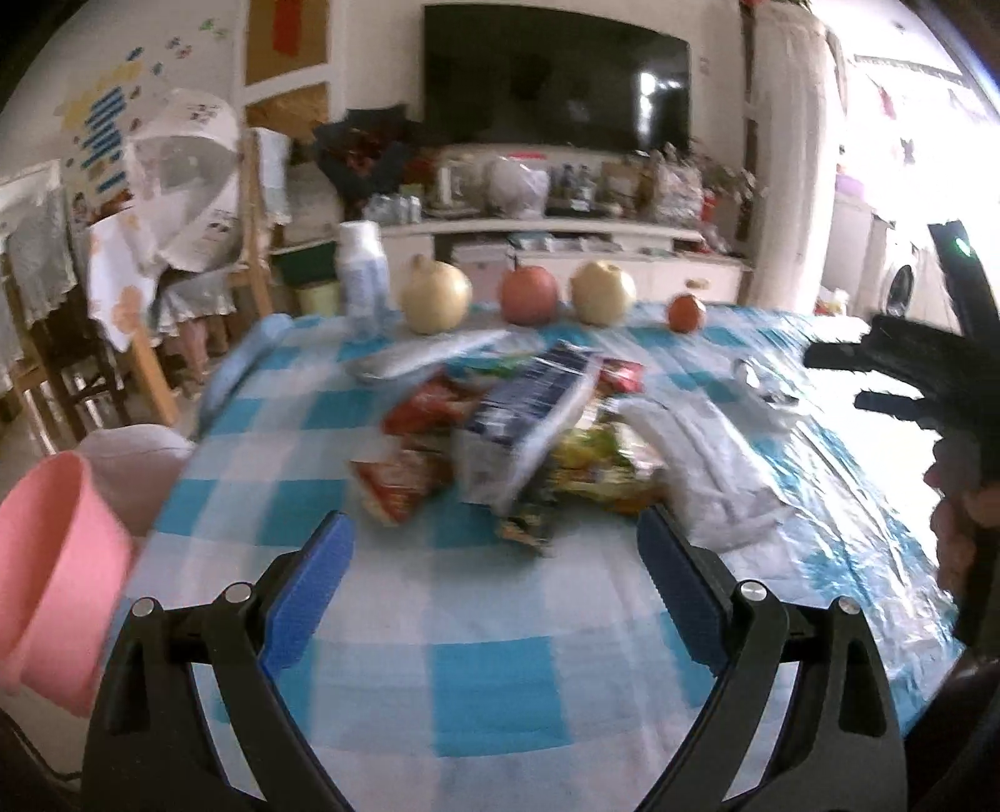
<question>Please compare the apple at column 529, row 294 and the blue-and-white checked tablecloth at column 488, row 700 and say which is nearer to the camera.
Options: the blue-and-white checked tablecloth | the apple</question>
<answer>the blue-and-white checked tablecloth</answer>
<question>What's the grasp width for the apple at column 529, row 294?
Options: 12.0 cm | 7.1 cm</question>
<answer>7.1 cm</answer>
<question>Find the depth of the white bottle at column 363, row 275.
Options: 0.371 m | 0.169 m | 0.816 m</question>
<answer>0.371 m</answer>
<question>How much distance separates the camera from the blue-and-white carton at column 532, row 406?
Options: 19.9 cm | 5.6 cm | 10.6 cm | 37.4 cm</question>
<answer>19.9 cm</answer>
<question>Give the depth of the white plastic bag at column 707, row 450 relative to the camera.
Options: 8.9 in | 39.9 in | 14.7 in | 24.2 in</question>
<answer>8.9 in</answer>
